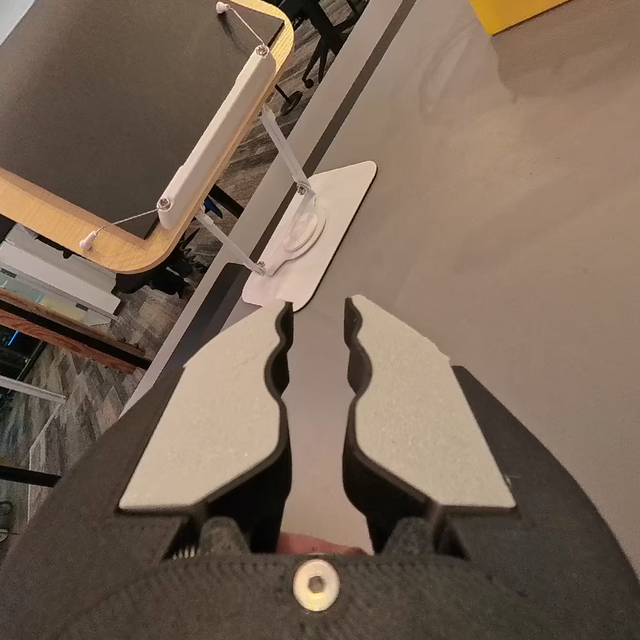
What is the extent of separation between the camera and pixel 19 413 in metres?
4.765

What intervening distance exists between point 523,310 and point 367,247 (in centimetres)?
19.2

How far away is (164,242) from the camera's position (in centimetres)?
36.1

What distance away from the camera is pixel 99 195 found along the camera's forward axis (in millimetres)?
366

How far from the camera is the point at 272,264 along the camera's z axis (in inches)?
20.66

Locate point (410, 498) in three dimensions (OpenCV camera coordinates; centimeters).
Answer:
(1.6, 3.1, 6.3)

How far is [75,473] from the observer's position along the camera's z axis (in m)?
0.067

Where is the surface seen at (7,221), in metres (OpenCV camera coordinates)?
(-1.158, -0.361, 1.371)

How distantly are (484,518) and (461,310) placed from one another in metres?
0.248

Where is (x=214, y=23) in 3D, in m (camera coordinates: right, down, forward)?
(-0.115, -0.321, 0.410)

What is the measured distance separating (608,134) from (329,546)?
1.212 feet

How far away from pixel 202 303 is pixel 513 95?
1.723ft

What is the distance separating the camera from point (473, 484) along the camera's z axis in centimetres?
6.4

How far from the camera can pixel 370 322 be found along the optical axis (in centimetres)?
11.0

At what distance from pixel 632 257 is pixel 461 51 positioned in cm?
38.4

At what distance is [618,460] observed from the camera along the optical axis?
18.4 centimetres

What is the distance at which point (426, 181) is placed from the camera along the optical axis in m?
0.394

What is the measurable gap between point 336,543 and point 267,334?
0.228m
